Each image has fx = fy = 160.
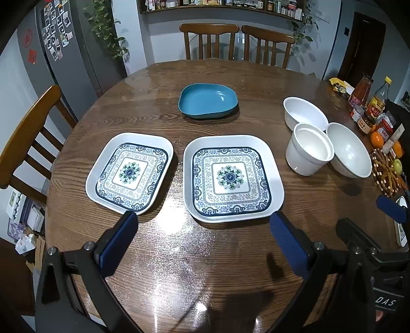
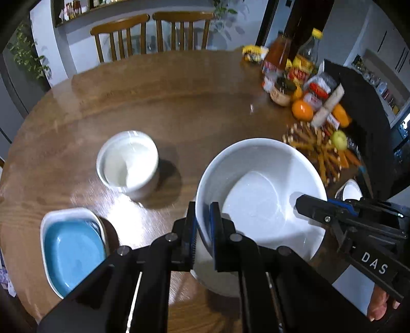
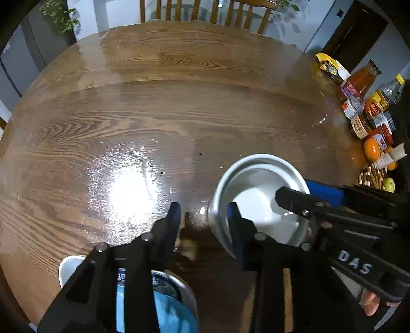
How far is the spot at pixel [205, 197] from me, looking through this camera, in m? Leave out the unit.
0.149
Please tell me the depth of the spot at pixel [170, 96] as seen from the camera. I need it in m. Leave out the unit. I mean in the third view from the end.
0.364
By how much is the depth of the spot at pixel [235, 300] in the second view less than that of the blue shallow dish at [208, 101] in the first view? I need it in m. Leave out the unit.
0.194
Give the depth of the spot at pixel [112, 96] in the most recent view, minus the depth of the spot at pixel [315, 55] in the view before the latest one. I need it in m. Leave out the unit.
-0.090
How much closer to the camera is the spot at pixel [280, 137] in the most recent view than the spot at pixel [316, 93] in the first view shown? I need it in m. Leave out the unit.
0.223
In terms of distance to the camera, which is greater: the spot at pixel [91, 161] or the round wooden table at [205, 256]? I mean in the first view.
spot at pixel [91, 161]
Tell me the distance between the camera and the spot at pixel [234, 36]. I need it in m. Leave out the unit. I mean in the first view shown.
0.808
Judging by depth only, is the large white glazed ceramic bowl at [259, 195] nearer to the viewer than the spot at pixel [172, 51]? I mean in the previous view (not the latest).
Yes
